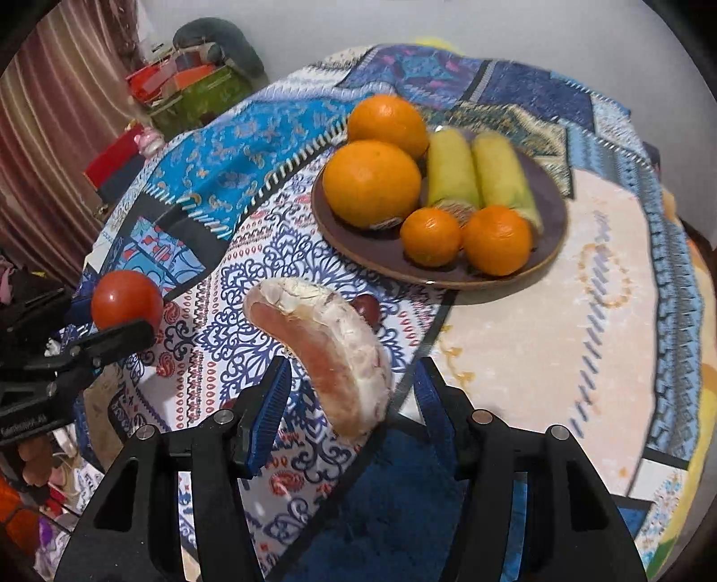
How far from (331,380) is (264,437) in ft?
0.128

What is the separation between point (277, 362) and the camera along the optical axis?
0.108 metres

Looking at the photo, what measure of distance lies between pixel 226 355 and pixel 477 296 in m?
0.154

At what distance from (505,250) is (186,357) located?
0.199 meters

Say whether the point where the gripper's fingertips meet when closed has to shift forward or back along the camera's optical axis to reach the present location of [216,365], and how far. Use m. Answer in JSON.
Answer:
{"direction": "forward", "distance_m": 0.025}

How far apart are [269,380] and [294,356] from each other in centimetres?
5.3

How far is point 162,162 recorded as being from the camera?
10.47 inches

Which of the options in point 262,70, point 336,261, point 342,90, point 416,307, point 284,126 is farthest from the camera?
point 262,70

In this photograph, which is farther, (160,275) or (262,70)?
(262,70)

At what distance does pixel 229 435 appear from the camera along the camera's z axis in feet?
0.225

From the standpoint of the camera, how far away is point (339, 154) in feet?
0.530

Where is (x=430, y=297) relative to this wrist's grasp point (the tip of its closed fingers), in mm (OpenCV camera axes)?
(44, -36, 23)

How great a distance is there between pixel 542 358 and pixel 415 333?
0.246ft

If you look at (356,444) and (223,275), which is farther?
(223,275)

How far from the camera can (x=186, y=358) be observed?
0.517ft

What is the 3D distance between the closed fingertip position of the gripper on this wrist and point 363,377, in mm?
25

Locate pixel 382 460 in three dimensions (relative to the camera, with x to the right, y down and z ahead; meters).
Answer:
(0.015, 0.075, 0.112)

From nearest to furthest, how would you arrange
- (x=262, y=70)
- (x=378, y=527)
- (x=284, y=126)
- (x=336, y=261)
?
1. (x=378, y=527)
2. (x=336, y=261)
3. (x=284, y=126)
4. (x=262, y=70)

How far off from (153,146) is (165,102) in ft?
2.171

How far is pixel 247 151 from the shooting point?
0.248 meters

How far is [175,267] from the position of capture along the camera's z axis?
7.32 inches

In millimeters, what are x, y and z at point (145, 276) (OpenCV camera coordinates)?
(-121, -12, 131)

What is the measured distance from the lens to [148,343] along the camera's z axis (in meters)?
0.120

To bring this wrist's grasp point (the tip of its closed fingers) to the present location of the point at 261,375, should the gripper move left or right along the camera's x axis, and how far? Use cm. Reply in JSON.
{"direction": "left", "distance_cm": 5.1}

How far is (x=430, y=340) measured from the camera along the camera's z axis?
139 millimetres

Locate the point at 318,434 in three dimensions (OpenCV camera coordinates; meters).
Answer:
(-0.016, 0.067, 0.123)
